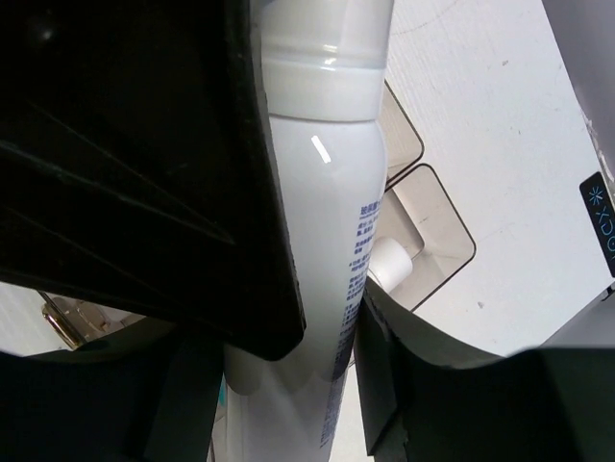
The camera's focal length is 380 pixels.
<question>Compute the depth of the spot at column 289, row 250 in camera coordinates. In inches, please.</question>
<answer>3.2 in</answer>
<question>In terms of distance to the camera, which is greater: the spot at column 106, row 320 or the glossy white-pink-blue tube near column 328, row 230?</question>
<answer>The spot at column 106, row 320</answer>
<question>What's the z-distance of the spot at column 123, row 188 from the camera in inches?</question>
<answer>2.6 in</answer>
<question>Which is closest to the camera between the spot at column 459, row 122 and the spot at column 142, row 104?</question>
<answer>The spot at column 142, row 104</answer>
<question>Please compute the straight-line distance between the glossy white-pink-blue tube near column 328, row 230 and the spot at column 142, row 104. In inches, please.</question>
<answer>1.8 in</answer>
